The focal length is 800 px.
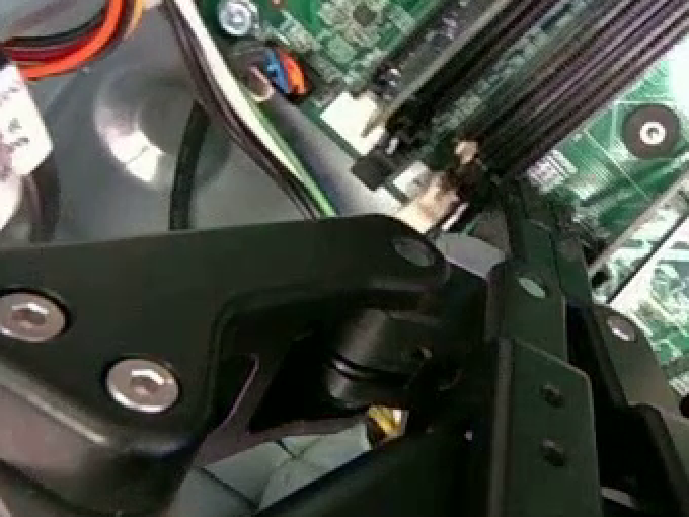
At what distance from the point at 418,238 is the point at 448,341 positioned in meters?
0.017

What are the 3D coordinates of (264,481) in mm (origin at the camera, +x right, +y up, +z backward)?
(-23, -66, -240)

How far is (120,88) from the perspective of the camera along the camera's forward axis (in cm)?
18.6

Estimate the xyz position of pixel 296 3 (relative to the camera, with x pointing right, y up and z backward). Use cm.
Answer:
(-0.9, 4.9, -15.9)

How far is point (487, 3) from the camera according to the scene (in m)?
0.127

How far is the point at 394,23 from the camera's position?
15.8 cm

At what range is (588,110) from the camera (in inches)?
6.17

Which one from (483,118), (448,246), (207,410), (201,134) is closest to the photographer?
(207,410)

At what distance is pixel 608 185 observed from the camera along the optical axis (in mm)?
167

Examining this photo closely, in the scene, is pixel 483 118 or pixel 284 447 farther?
pixel 284 447

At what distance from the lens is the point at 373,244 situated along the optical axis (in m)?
0.112

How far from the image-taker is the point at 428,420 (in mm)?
108

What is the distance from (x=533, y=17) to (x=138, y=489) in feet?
0.371

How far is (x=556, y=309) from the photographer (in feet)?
0.376

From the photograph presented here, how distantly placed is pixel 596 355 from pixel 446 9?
71 mm

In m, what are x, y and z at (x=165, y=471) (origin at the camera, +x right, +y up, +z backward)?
(-0.016, -0.019, -0.073)

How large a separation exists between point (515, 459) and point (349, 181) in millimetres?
115

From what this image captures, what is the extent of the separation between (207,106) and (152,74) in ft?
0.076

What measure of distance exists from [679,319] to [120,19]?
0.437 ft

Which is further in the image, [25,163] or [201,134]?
[201,134]

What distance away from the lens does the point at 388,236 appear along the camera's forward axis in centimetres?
11.4

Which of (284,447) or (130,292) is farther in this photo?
(284,447)

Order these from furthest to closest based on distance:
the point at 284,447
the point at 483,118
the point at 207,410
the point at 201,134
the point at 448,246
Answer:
the point at 284,447 > the point at 201,134 > the point at 483,118 > the point at 448,246 > the point at 207,410
